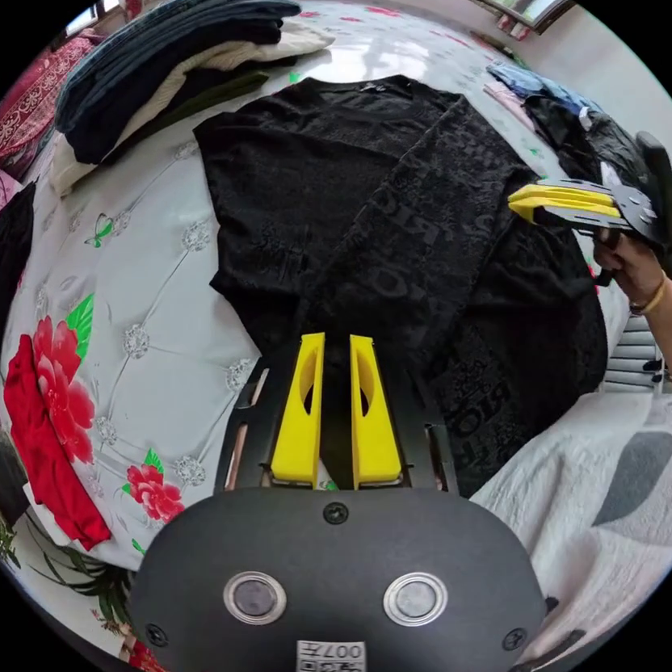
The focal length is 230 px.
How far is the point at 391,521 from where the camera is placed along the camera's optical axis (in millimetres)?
44

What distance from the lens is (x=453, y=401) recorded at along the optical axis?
0.700 ft

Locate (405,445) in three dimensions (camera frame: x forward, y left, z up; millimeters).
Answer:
(68, -23, -36)

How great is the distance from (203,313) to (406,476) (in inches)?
8.11

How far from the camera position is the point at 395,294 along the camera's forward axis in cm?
19.8

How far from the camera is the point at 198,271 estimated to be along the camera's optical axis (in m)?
0.192

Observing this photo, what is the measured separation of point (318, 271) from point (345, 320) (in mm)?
48

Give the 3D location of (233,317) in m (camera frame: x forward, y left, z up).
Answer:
(0.195, 0.093, 0.017)

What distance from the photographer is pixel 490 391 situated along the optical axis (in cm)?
21.9

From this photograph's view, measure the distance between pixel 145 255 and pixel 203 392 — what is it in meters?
0.159

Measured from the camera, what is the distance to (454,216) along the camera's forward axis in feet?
0.732

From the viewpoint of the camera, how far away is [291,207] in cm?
20.1

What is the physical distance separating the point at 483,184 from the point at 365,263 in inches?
9.33

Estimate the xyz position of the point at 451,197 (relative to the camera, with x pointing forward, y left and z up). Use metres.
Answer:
(0.226, -0.141, 0.170)

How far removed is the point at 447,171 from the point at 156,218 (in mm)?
359

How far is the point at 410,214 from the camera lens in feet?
0.700

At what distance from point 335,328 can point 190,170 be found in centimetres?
25.8

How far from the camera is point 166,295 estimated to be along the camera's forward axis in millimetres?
186
